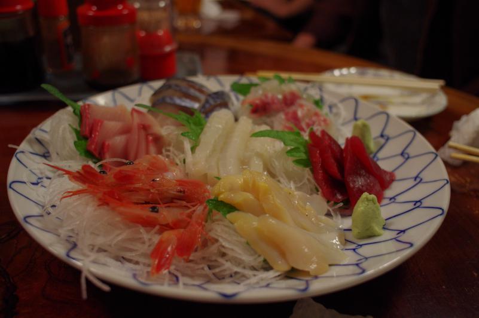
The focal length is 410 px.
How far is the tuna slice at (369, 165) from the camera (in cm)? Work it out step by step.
Endpoints: (350, 137), (391, 184)
Physical span ≈ 4.7 cm
Apparent span = √((391 − 350)² + (184 − 137)²) = 62 px
Distance from the camera = focal length × physical span / apparent span = 410 × 4.7 / 62 = 31.1 cm
